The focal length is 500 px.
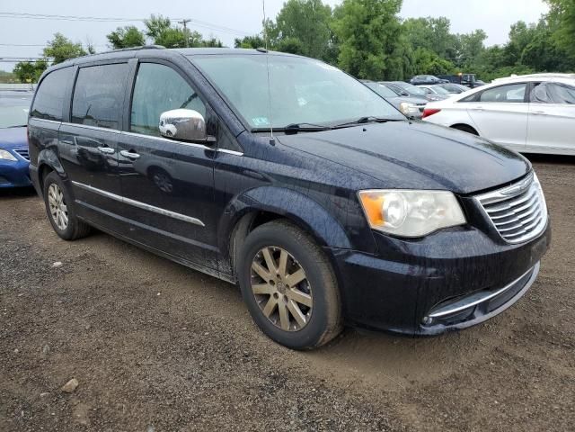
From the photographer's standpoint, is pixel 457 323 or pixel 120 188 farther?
pixel 120 188

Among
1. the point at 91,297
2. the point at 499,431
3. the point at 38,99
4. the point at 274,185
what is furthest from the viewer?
the point at 38,99

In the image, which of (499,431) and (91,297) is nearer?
(499,431)

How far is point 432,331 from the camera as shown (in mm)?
2459

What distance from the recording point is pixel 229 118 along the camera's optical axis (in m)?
3.06

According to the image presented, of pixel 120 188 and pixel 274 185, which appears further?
pixel 120 188

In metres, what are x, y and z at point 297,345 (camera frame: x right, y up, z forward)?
(0.06, -0.74, 2.86)

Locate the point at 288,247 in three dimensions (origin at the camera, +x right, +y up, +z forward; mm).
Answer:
(7, -167, 2697)

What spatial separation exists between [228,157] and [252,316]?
3.28 ft

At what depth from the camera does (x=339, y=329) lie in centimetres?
274

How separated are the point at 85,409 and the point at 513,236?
7.68 feet

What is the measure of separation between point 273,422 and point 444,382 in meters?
0.93

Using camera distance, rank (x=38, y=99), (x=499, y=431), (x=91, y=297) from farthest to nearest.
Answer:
(x=38, y=99), (x=91, y=297), (x=499, y=431)

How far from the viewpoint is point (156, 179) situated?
3.52 metres

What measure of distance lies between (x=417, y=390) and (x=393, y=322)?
1.35 feet

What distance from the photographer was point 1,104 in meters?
8.75

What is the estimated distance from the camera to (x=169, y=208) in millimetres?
3486

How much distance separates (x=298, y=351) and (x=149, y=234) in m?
1.55

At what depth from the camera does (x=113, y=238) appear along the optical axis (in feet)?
17.2

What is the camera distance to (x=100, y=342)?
314 cm

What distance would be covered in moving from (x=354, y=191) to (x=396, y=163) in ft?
1.12

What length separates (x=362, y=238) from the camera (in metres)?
2.43

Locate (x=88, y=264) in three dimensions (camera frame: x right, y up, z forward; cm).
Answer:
(-180, -44, 453)
